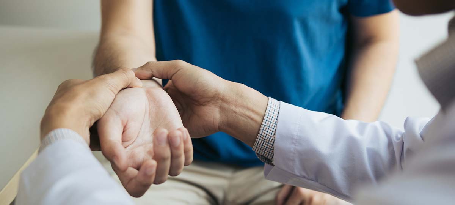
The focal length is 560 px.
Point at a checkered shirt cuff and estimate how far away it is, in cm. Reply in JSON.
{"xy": [267, 132], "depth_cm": 83.4}
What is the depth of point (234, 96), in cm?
84.1
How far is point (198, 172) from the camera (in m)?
1.00
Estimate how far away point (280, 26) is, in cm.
97.1
